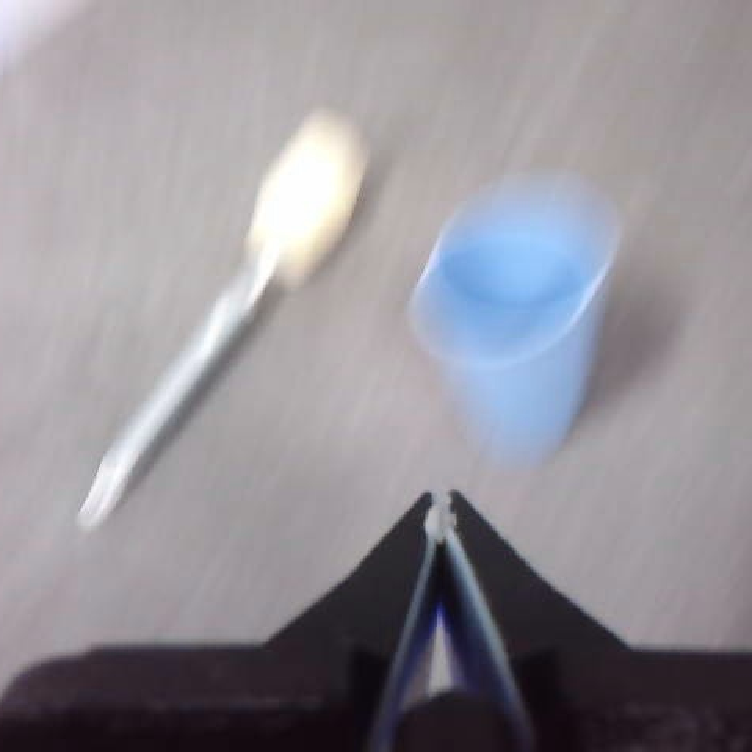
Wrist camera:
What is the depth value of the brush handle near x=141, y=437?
From where the picture was taken, the brush handle near x=141, y=437 is about 435 millimeters away.
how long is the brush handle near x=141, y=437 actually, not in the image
The actual length of the brush handle near x=141, y=437 is close to 213 millimeters.
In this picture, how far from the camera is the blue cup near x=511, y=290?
The camera's distance to the blue cup near x=511, y=290 comes out to 360 millimeters.
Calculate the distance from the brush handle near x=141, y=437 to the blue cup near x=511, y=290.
Measured in 3D, the distance from the brush handle near x=141, y=437 to the blue cup near x=511, y=290 is 246 millimeters.
